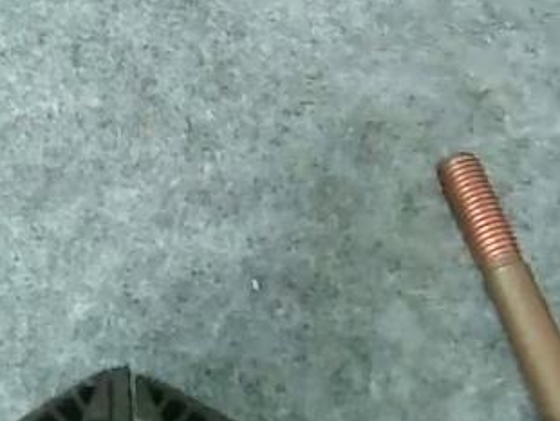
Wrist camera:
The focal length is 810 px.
1. What is the depth value of pixel [338, 89] in cm? Leave out the unit.
20.7
2. Say the depth of pixel [44, 132]. Answer in cm. Leave out the unit.
18.8
3. Pixel [44, 132] from pixel [468, 306], distance in cm? Leave out the unit.
10.5
4. Under 9cm from the camera, pixel [24, 201]? (Y/N)
N
5. Guess how far pixel [145, 150] is from the lens. Answer in cm. Leave out the unit.
19.0
